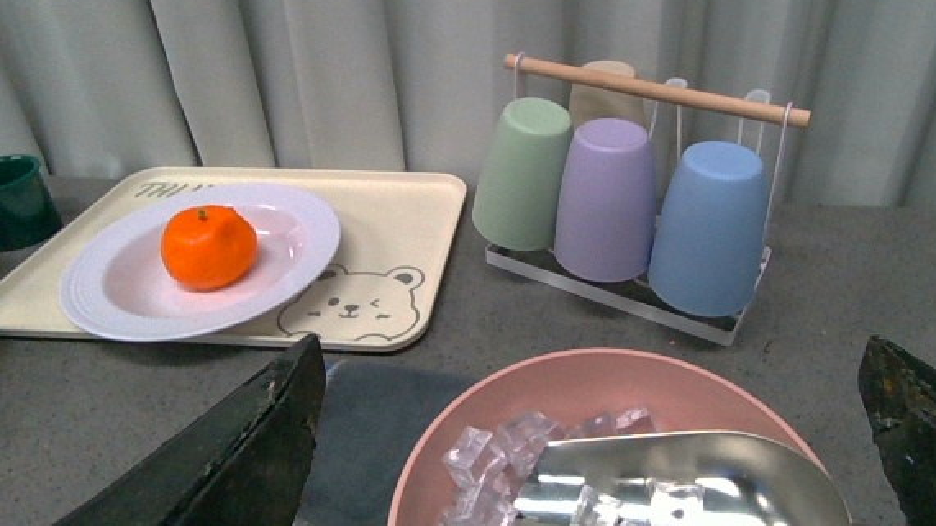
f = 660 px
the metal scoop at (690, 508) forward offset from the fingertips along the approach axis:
11.0 centimeters
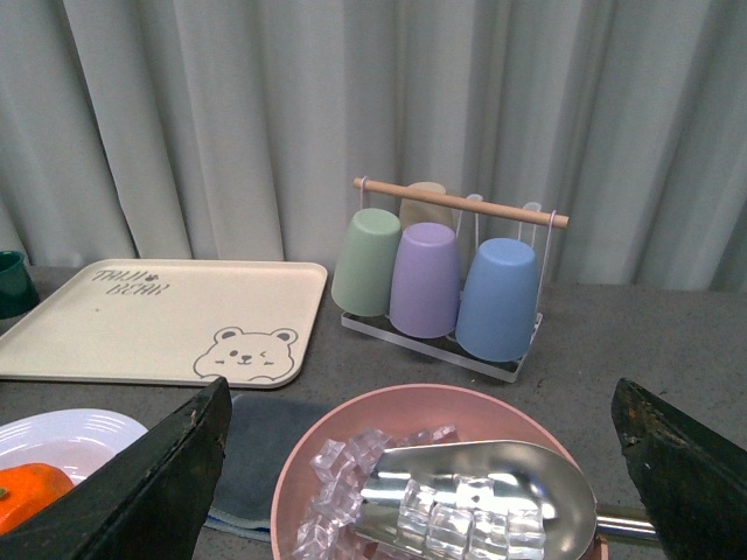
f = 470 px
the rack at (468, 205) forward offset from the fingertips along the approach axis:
40.8 centimeters
